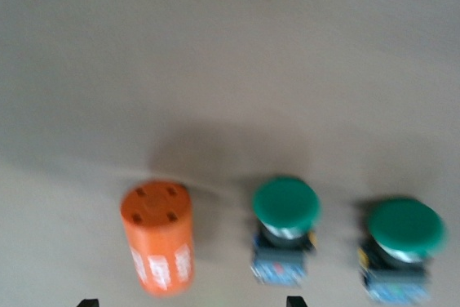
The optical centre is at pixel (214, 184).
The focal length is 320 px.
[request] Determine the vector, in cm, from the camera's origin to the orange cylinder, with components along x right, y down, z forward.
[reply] (-3.6, 1.5, 19.8)
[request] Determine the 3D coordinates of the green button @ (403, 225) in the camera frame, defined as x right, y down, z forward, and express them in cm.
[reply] (10.9, 2.4, 18.1)
